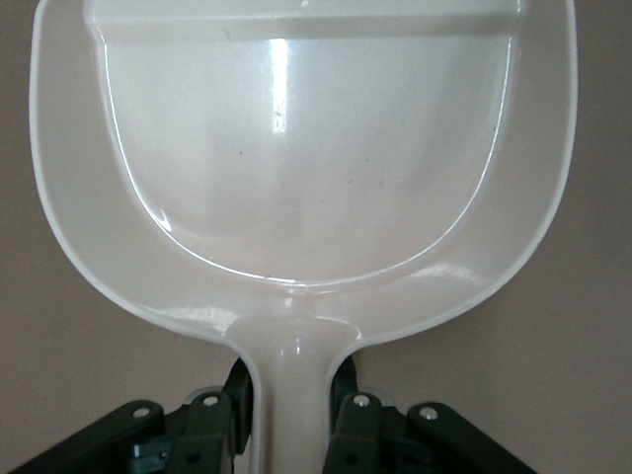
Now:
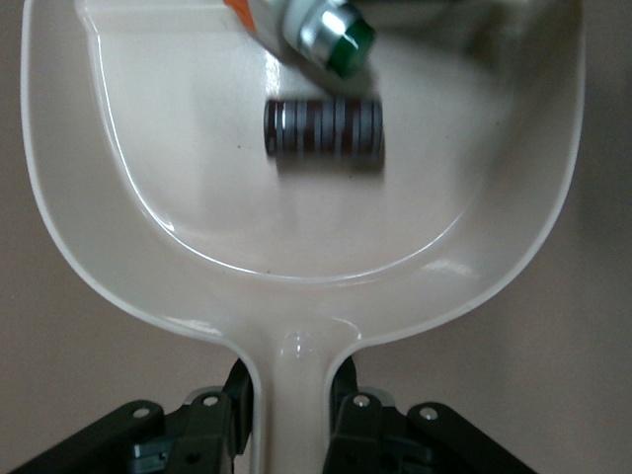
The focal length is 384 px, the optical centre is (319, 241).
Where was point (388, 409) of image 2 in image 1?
on the gripper
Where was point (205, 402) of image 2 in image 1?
on the gripper
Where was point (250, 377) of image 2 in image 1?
on the gripper
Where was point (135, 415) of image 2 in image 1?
on the gripper
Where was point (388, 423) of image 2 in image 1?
on the gripper
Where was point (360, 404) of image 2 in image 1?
on the gripper
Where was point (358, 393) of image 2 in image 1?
on the gripper
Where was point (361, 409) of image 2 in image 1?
on the gripper
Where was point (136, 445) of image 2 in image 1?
on the gripper
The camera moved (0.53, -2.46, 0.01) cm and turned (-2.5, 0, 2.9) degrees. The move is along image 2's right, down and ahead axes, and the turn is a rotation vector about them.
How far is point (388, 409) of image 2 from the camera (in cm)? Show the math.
In image 1: it moves with the camera, so can't triangulate
Estimated depth ≈ 12.3 cm
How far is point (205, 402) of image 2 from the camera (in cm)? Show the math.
In image 1: it moves with the camera, so can't triangulate
Estimated depth ≈ 11.7 cm
